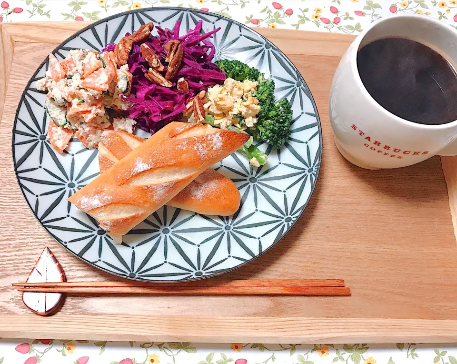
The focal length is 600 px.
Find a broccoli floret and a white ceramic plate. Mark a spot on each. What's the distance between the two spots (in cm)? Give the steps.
Broccoli floret: pixel (274, 125), depth ≈ 43.6 cm
White ceramic plate: pixel (174, 227), depth ≈ 42.7 cm
Gap in the image plane ≈ 10.3 cm
Depth gap = 43.6 - 42.7 = 0.9 cm
Distance = √(gap in the image plane² + depth gap²) = √(10.3² + 0.9²) = 10.3 cm
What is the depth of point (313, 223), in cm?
44.8
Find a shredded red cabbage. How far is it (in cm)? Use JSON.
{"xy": [170, 98], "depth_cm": 45.3}
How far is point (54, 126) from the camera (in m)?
0.440
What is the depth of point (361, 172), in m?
0.464
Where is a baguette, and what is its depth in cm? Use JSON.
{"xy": [153, 174], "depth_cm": 41.2}
